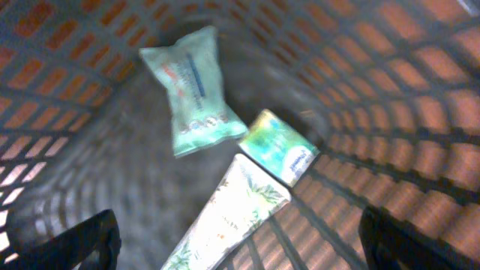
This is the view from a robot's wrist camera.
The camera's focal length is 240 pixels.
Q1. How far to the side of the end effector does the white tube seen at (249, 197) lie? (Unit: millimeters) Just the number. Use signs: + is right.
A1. 9

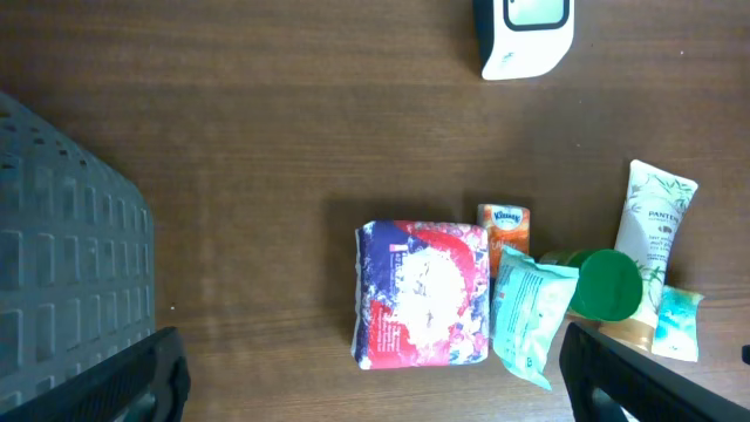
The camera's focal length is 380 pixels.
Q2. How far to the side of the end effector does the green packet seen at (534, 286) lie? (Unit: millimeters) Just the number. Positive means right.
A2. 145

